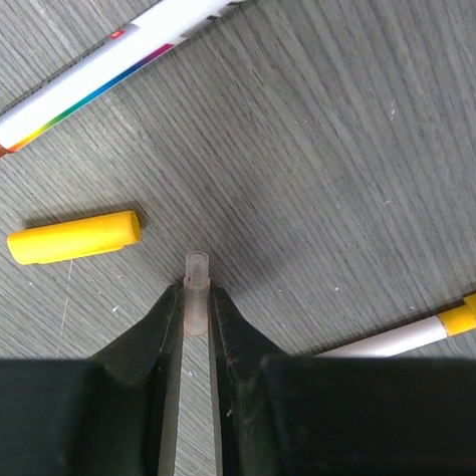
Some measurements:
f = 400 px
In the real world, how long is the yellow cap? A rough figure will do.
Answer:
4 cm
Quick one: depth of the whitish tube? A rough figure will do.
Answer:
14 cm
